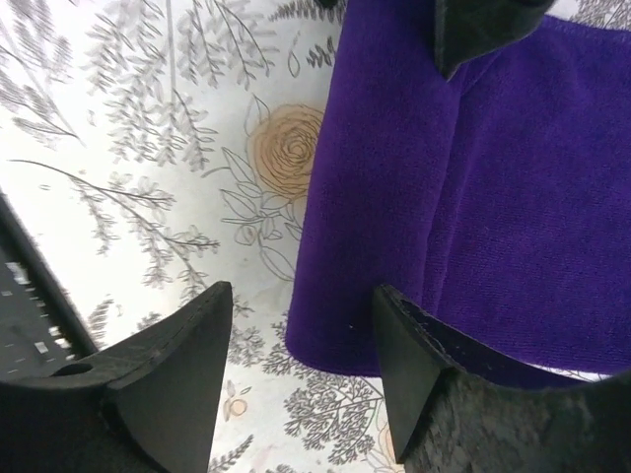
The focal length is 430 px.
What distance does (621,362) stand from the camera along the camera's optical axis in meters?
0.199

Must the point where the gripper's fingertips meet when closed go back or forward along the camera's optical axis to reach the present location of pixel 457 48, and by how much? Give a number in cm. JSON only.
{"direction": "back", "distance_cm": 2.3}

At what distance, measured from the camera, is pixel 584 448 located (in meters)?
0.042

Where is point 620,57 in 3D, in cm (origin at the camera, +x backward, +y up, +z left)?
(-19.0, 7.9, -13.4)

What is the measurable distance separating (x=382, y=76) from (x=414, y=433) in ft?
0.362

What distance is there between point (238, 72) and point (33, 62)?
0.079m

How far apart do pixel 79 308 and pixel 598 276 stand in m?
0.232

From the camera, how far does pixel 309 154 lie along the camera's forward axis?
184 mm

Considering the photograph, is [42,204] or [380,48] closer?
[380,48]

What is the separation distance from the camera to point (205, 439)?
10.7 centimetres

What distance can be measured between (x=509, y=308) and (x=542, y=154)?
0.071m

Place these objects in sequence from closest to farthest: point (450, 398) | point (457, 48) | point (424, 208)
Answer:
1. point (450, 398)
2. point (457, 48)
3. point (424, 208)

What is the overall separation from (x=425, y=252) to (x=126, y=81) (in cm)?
13.6

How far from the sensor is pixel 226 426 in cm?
19.2

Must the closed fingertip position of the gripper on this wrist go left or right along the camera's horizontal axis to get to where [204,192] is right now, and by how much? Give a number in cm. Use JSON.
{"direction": "left", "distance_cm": 4.2}

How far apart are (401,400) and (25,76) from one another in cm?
17.9

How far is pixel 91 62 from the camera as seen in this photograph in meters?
0.166

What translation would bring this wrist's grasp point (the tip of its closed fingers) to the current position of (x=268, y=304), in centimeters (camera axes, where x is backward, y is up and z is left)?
(-4.0, -1.1, 1.6)

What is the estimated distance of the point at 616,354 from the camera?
0.655 ft

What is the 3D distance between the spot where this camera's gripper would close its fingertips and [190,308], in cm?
4.5

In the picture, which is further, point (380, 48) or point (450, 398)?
point (380, 48)

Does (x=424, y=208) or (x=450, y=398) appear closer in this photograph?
(x=450, y=398)

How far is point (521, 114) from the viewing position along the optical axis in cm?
18.8

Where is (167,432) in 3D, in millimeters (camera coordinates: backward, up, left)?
(-77, -36, 27)

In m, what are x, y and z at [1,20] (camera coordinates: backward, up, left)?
(-0.159, 0.083, 0.120)

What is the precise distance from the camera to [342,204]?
0.149m

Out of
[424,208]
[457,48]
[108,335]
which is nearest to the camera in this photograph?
[457,48]
